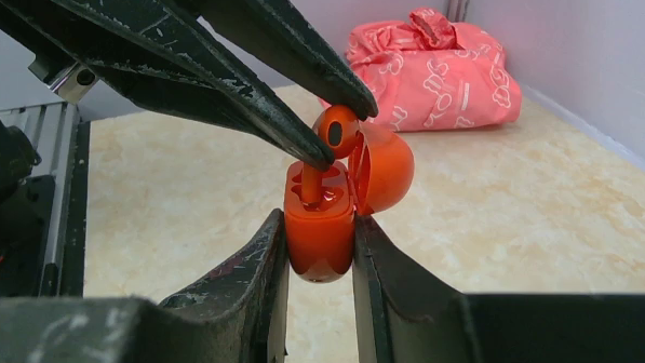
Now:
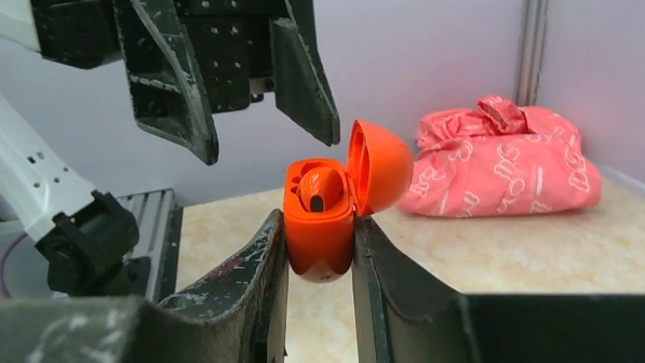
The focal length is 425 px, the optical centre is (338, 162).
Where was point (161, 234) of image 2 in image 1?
[65, 151]
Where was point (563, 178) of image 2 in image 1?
[487, 95]
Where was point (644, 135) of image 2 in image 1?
[562, 55]
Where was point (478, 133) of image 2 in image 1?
[408, 47]
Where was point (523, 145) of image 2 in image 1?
[452, 60]
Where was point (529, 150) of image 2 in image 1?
[458, 66]
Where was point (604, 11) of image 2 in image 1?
out of view
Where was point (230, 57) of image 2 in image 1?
moved
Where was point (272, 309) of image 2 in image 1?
on the gripper
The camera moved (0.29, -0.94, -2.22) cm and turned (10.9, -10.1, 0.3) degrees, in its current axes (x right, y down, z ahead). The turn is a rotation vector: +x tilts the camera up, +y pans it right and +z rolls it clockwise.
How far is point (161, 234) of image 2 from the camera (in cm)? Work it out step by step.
Match in image 1: (65, 151)
Lens distortion: small
With the camera's turn undone = (65, 151) rotated by (-10.9, 10.1, -0.3) degrees = (159, 231)
Shift in y = 231 - 234 = -3 px, too small to triangulate
Depth by eye: about 65.7 cm
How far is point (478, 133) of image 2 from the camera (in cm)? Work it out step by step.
Match in image 1: (408, 47)
Lens distortion: small
With the camera's turn undone = (408, 47) rotated by (-10.9, 10.1, -0.3) degrees = (484, 127)
Shift in x = 484 - 478 = 6 px, too small to triangulate
Depth by eye: about 71.5 cm
